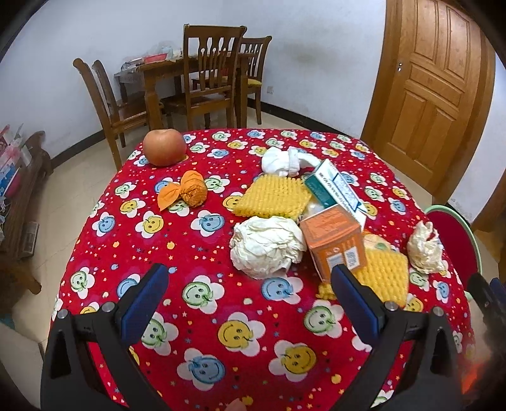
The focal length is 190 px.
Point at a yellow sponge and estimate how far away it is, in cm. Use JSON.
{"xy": [271, 196], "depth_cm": 21.6}
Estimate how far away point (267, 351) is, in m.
0.125
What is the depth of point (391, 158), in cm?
142.9
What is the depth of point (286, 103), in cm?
184.2
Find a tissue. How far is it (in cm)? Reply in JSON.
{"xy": [264, 246], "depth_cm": 15.5}
